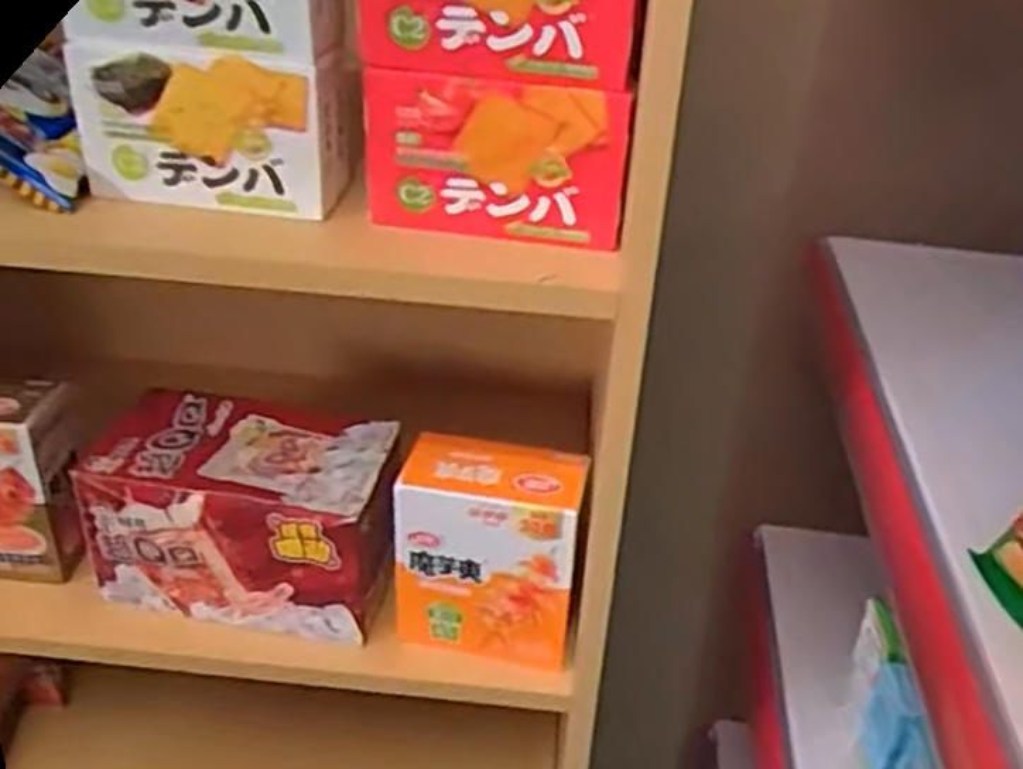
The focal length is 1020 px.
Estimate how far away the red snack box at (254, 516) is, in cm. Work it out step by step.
Endpoints: (72, 483), (392, 534)
Actual size ≈ 23.9 cm
Apparent size = sqrt((392 - 72)^2 + (534 - 483)^2) = 324 px
Distance = focal length * actual size / apparent size = 1020 * 23.9 / 324 = 75.2 cm
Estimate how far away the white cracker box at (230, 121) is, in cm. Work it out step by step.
Endpoints: (76, 125), (359, 138)
Actual size ≈ 16.9 cm
Apparent size = sqrt((359 - 76)^2 + (138 - 125)^2) = 283 px
Distance = focal length * actual size / apparent size = 1020 * 16.9 / 283 = 60.9 cm
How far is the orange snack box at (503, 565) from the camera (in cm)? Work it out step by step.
Endpoints: (497, 442), (468, 654)
Actual size ≈ 14.9 cm
Apparent size = sqrt((497 - 468)^2 + (654 - 442)^2) = 214 px
Distance = focal length * actual size / apparent size = 1020 * 14.9 / 214 = 71.0 cm
